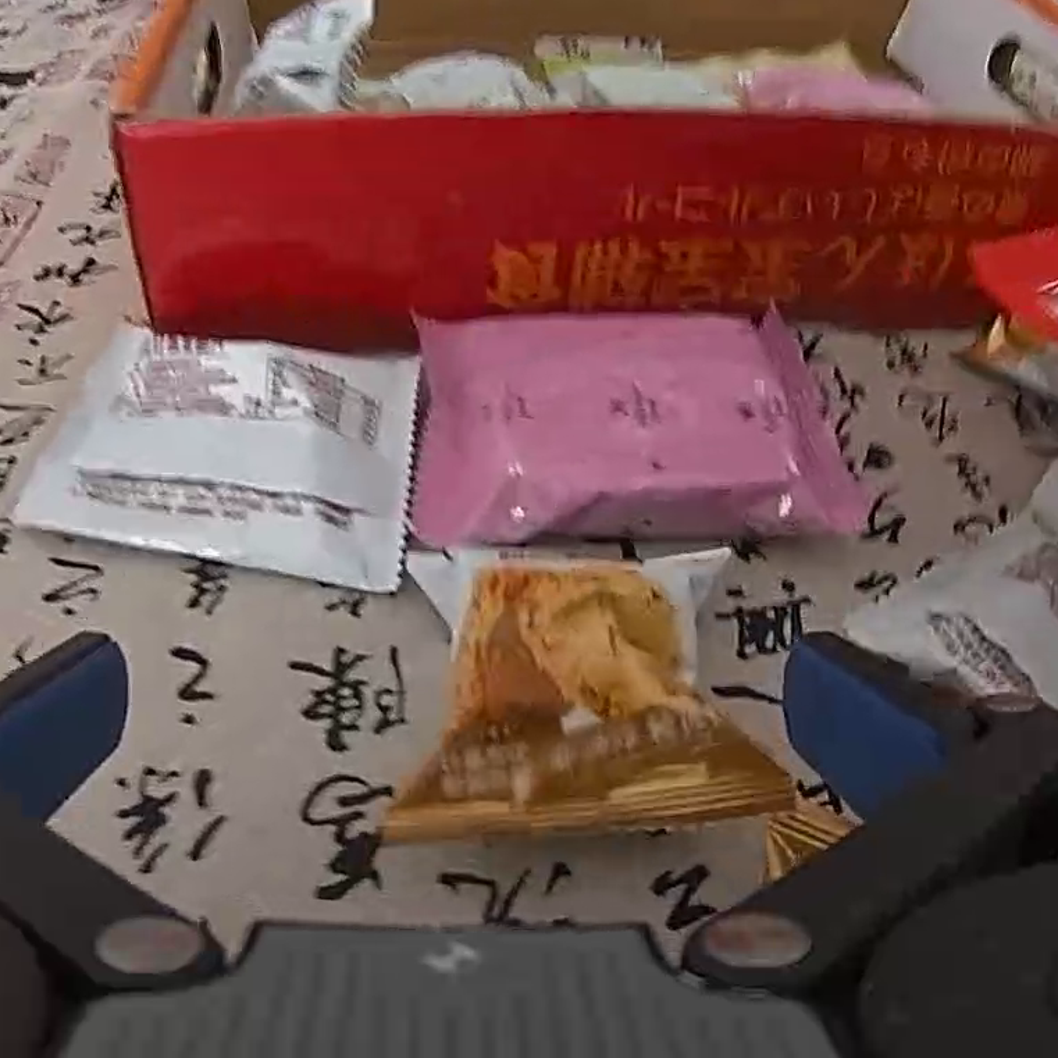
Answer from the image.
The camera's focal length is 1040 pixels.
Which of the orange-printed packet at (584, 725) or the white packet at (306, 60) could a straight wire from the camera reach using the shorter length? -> the orange-printed packet
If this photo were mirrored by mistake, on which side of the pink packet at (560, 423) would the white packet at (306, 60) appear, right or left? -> right
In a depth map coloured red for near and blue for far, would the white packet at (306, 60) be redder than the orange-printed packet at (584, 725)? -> no
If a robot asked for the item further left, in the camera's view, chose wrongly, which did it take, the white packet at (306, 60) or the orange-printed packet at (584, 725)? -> the orange-printed packet
